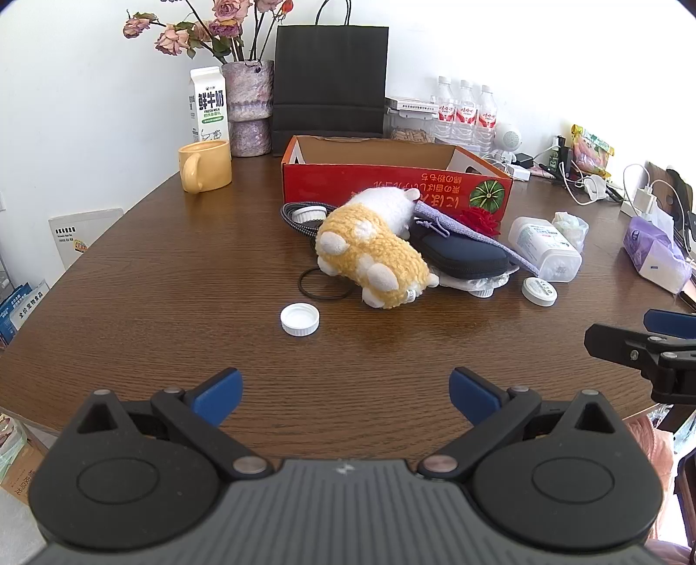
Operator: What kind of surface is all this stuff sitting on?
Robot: A dark brown wooden tabletop
Operator: Determine the distance from the point at 363,254 to the table seen at 152,261. Reply in plain English.
Robot: Straight-line distance, the point at 363,254 to the table seen at 152,261: 24.5 cm.
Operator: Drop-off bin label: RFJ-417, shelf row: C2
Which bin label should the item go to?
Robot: It should go to the bin labelled RFJ-417.
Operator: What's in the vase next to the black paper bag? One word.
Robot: Flowers
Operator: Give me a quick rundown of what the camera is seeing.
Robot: A dark wooden table holds a plush toy in the middle, with an open red box behind it and white lids nearby. Further back there's a yellow mug, a milk carton, a vase of flowers, a black paper bag and some water bottles. Black gripper parts with blue pads show along the bottom and right edges.
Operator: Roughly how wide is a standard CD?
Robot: A standard CD is about 12 cm across.
